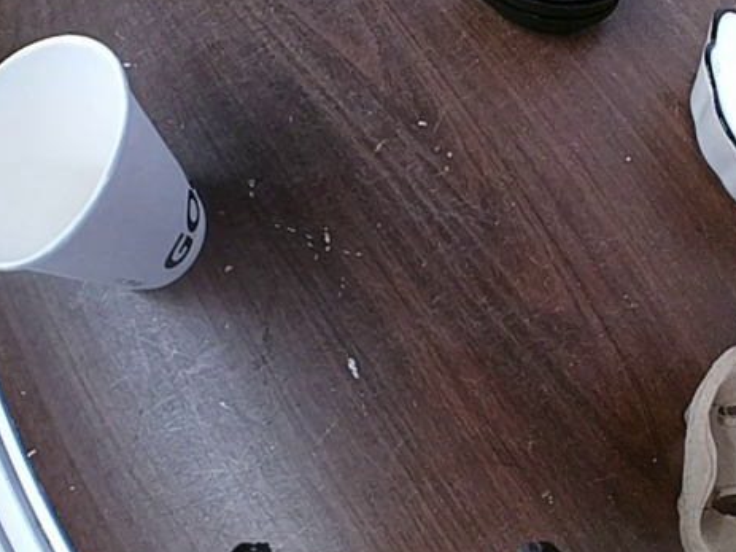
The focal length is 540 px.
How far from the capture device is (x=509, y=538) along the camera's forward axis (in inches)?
8.64

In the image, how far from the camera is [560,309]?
24.0cm

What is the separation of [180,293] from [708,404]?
243 mm

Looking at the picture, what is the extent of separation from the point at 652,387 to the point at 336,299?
0.157m

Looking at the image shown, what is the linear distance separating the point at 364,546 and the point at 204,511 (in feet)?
0.255

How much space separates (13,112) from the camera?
167 mm

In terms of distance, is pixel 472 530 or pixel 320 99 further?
pixel 320 99

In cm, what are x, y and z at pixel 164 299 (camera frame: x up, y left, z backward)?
(-1.2, 10.1, -25.5)

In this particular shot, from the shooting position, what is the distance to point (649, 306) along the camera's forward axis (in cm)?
23.7

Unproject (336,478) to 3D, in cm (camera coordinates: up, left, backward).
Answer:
(-9.1, 1.5, -23.2)

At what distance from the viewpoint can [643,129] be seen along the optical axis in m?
0.256

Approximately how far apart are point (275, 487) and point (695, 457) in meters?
0.182

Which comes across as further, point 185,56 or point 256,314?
point 185,56

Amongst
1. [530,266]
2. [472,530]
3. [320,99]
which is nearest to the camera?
[472,530]

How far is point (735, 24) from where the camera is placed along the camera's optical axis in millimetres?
224

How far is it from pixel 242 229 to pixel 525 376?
151 mm

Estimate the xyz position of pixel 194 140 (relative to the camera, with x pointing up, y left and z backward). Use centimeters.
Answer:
(7.2, 9.2, -27.2)

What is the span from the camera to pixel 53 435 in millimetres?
244

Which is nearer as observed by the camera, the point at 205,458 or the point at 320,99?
the point at 205,458

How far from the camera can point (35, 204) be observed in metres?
0.156

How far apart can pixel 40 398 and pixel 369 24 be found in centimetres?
27.2

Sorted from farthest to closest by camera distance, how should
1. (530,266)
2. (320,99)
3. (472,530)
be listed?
(320,99) → (530,266) → (472,530)

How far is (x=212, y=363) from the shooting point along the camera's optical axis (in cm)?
24.7
